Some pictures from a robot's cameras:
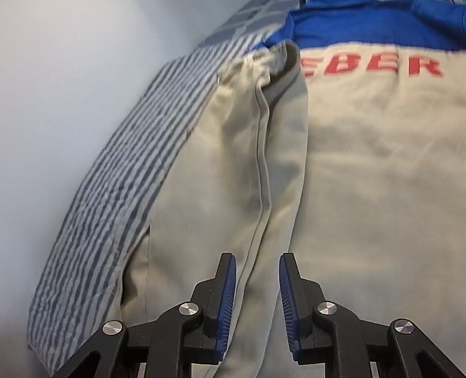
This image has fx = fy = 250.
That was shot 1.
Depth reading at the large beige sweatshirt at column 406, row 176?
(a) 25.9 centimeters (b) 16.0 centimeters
b
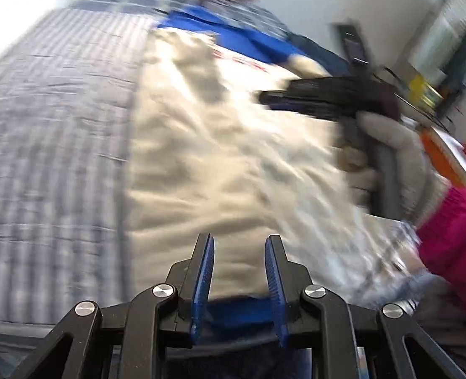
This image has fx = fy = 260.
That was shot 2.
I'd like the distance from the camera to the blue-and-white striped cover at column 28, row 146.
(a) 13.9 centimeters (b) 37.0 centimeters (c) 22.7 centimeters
c
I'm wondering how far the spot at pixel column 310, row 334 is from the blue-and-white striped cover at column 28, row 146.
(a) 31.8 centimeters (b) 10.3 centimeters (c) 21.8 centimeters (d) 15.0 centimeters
a
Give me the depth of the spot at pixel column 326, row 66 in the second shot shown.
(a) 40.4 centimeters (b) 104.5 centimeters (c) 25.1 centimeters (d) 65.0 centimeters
d
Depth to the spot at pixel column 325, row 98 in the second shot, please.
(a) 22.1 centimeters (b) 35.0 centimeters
a
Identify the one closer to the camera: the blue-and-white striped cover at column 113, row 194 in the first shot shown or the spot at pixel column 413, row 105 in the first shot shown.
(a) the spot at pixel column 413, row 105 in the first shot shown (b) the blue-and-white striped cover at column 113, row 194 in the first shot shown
a
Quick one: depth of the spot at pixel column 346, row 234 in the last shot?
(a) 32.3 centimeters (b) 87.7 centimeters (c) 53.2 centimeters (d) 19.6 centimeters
a
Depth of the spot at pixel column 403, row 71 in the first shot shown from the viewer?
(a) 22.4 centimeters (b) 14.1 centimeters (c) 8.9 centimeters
a
